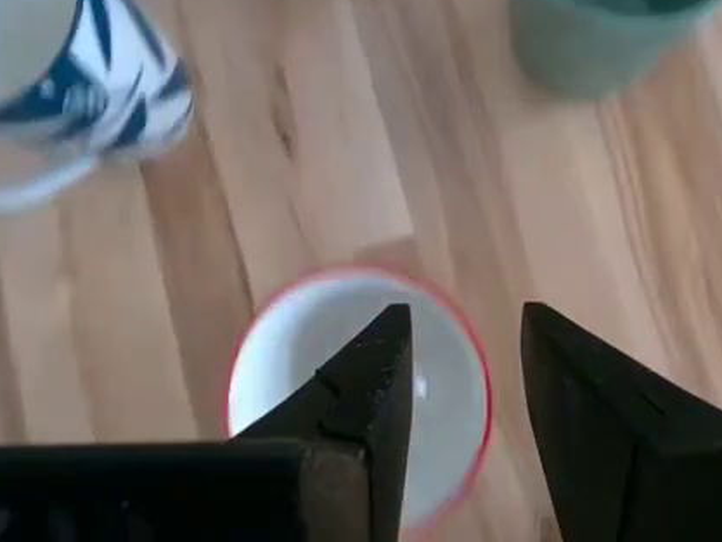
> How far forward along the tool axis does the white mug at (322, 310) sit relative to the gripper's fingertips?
0.061m
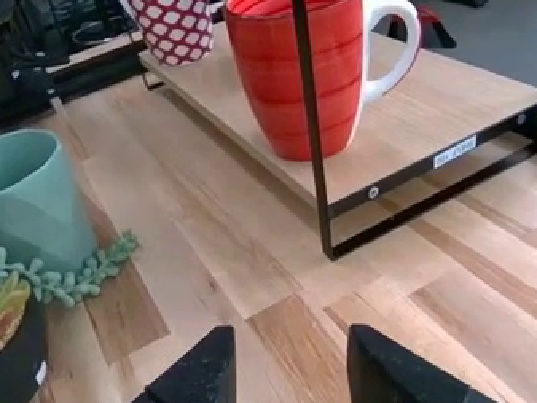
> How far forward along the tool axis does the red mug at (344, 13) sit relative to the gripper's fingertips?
0.224m
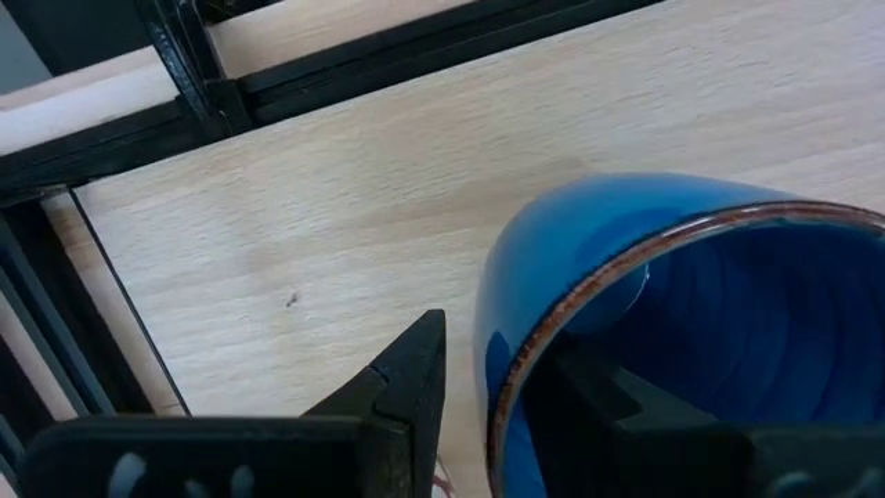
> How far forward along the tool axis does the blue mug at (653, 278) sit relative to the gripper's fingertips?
0.054m
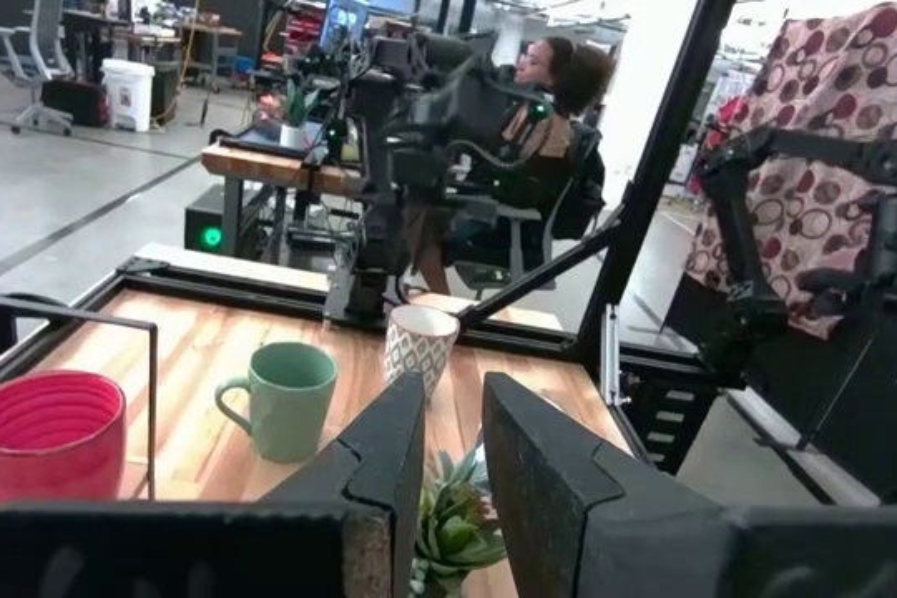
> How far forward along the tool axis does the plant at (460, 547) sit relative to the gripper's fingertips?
0.204m
